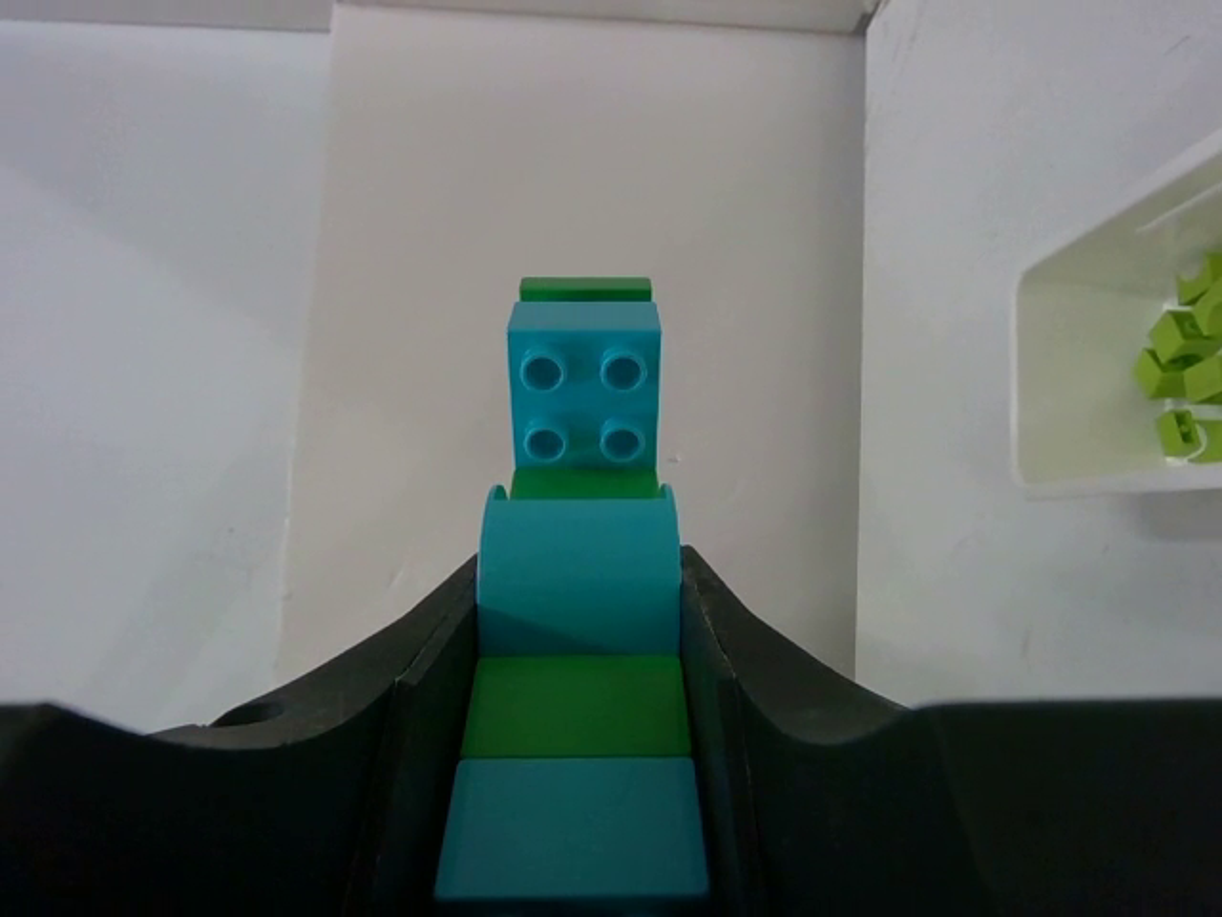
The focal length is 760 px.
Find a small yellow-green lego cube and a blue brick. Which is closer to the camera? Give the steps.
Small yellow-green lego cube: pixel (1177, 339), depth ≈ 27.1 cm
Blue brick: pixel (583, 358), depth ≈ 15.5 cm
Comparison: 15.5 < 27.1
Closer: blue brick
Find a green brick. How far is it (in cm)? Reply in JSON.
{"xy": [537, 705], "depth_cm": 11.6}
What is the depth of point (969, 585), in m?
0.468
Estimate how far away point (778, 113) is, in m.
0.780
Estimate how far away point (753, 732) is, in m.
0.061
